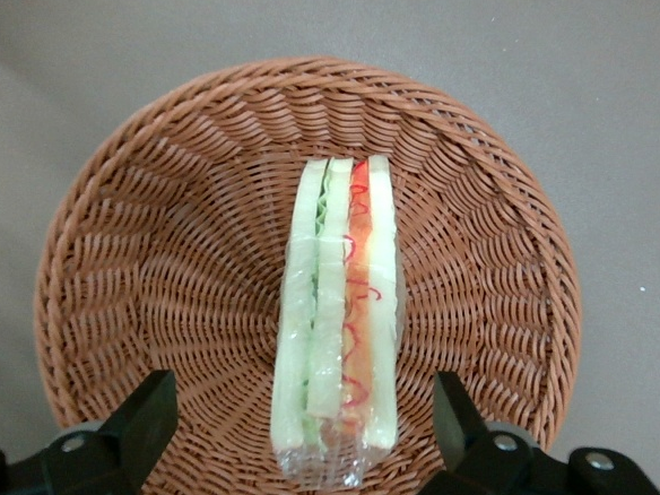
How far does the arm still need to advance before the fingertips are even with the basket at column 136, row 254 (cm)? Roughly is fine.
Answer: Approx. 11 centimeters.
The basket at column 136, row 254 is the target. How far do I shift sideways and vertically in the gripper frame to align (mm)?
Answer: The gripper should go 113 millimeters to the left and 24 millimeters up.
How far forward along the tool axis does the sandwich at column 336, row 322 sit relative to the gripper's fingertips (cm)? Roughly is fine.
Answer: Looks like 2 centimeters.
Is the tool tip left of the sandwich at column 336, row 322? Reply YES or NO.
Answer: YES
